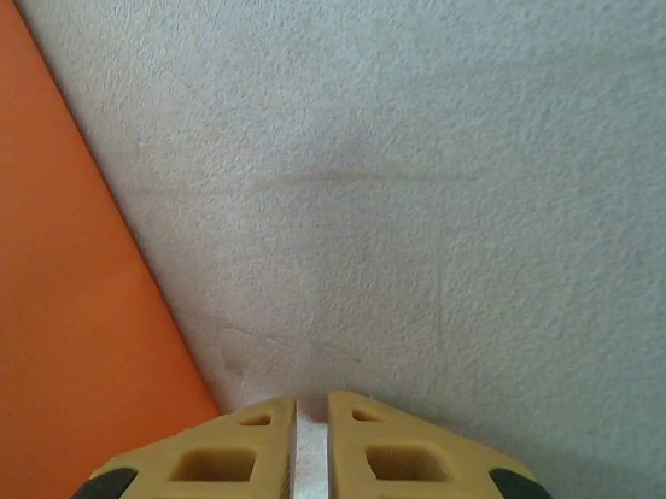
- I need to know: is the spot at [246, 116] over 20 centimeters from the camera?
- No.
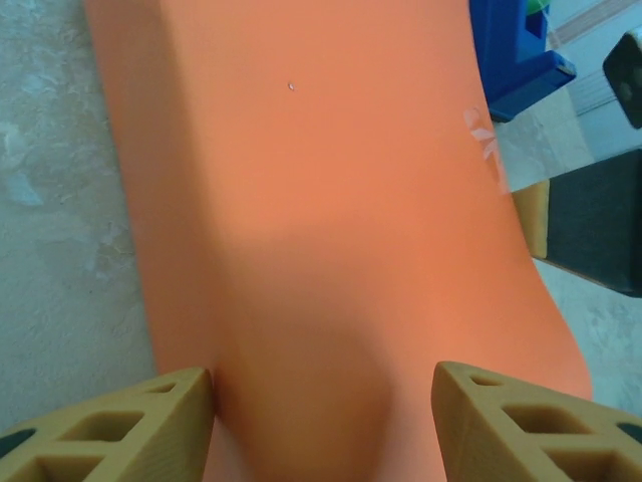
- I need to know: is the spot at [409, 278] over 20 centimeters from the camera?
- No.
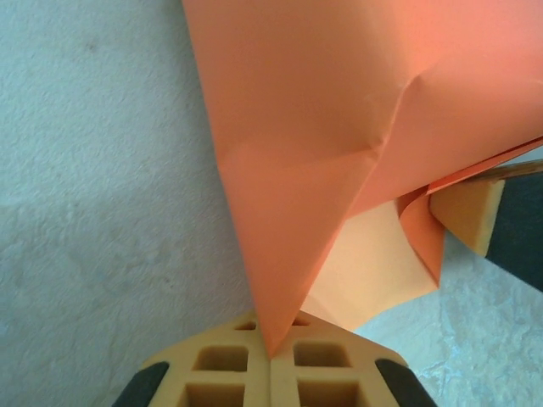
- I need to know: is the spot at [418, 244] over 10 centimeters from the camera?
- Yes.
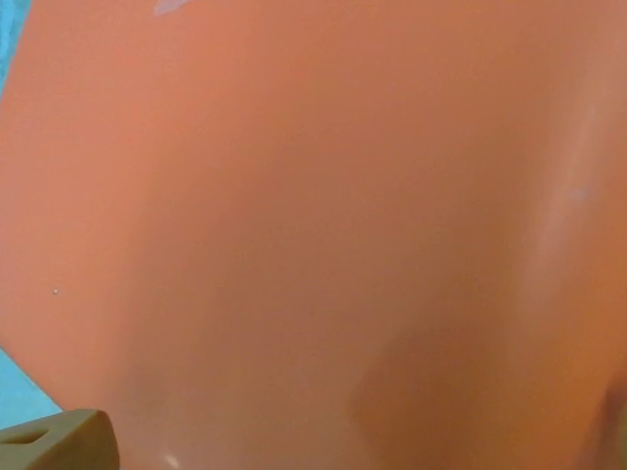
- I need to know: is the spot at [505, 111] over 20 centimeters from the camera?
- No.
